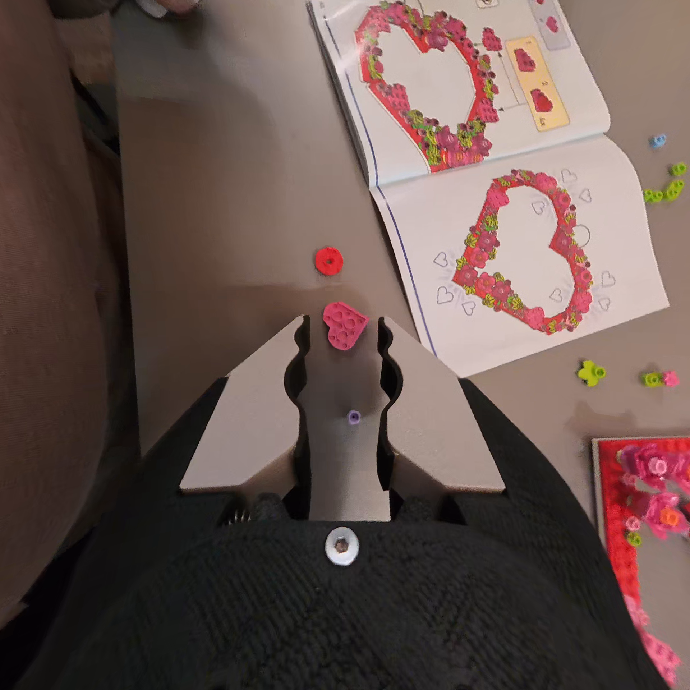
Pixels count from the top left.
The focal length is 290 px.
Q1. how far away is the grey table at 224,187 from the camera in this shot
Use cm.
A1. Somewhere near 16.5 centimetres.

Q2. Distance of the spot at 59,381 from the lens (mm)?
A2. Looks like 93 millimetres.

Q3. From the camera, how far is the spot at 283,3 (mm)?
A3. Looks like 179 millimetres.

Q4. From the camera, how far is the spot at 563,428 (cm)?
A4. Looks like 17.4 centimetres.

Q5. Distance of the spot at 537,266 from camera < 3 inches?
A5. No.

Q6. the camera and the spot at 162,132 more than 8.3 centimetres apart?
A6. Yes.

